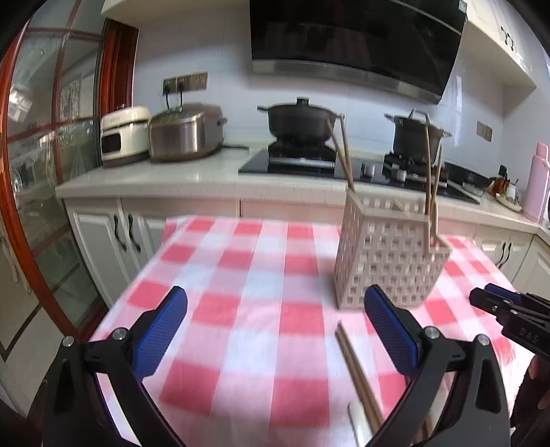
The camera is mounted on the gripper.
nearer to lens (point (296,401) / point (201,121)): Point (296,401)
point (146,63) vs point (373,368) nearer: Point (373,368)
point (314,70) observed depth: 74.9 centimetres
viewer distance to point (293,369): 19.2 centimetres
3D distance between point (314,70) and point (373,368): 99.5 centimetres
